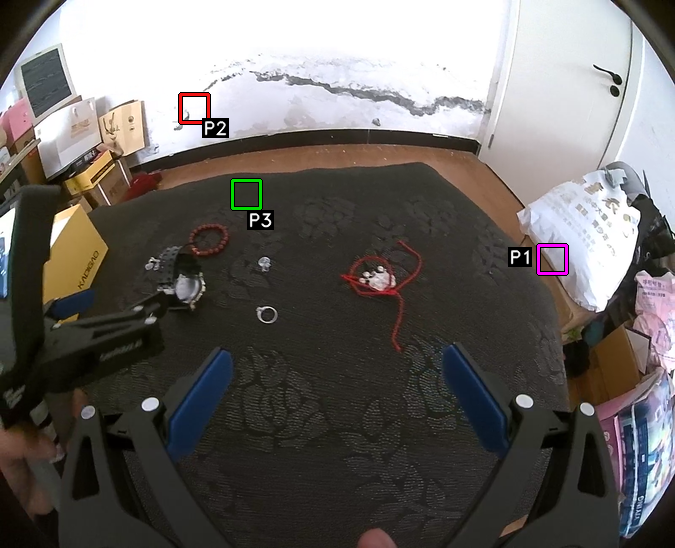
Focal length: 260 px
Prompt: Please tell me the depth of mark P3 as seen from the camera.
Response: Relative to the camera, mark P3 sits at a depth of 39.8 cm.

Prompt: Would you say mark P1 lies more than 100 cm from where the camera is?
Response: No.

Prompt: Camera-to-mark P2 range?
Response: Along the camera's viewing axis, mark P2 is 113.4 cm out.

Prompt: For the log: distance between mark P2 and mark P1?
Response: The direct distance between mark P2 and mark P1 works out to 185.7 cm.

